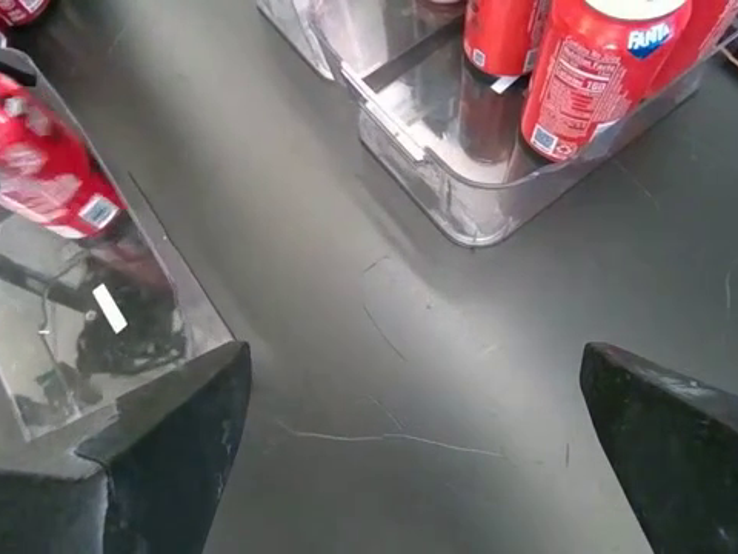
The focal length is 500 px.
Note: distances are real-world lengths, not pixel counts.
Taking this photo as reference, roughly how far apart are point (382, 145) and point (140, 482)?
0.333 metres

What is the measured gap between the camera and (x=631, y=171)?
0.341 m

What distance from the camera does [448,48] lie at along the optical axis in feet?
1.284

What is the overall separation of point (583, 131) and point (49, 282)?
38.1cm

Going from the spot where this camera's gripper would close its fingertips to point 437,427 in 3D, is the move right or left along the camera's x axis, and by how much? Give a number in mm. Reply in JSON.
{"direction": "right", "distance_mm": 31}

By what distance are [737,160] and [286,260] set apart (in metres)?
0.314

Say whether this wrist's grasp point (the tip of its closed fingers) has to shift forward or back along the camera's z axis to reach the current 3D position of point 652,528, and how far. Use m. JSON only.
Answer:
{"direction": "back", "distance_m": 0.025}

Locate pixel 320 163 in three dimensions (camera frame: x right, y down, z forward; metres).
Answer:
(-0.036, -0.084, 0.373)

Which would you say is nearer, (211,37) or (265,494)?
(265,494)

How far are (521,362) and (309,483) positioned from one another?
0.149 meters

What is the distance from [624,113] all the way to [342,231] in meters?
0.190

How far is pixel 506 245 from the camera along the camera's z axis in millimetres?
334

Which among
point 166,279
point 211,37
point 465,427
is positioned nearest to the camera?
point 465,427

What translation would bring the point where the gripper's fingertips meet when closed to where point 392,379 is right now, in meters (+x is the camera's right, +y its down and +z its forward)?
(0.004, 0.045, 0.206)

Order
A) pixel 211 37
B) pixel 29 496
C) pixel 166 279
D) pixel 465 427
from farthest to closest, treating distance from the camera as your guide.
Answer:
1. pixel 211 37
2. pixel 166 279
3. pixel 465 427
4. pixel 29 496

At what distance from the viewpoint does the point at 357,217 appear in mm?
354

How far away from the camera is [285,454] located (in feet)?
1.009

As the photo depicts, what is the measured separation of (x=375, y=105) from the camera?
10.41 inches

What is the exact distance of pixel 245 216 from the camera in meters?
0.366

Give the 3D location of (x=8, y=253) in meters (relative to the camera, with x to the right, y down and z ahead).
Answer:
(-0.274, -0.018, 0.378)

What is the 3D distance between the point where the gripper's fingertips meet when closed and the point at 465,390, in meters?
0.210

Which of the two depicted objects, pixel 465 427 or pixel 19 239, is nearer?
pixel 465 427

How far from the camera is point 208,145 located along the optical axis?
0.391m

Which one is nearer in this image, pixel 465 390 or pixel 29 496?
pixel 29 496

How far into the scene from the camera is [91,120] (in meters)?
0.414

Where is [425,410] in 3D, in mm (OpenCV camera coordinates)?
(35, 82, 306)

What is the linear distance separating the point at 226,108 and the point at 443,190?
19.9 cm
